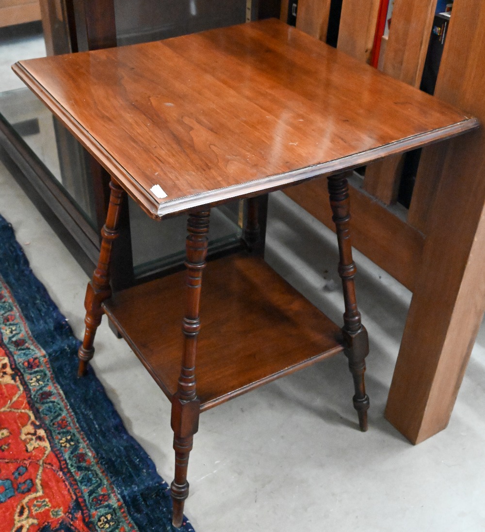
In reality, the lower shelf at (229,329) is 1.0 feet wide.
The distance from the camera to the lower shelf at (229,329) is 7.3 feet.
Taking depth into account, the turned table leg at (187,370) and the lower shelf at (229,329) are 0.9 feet apart.
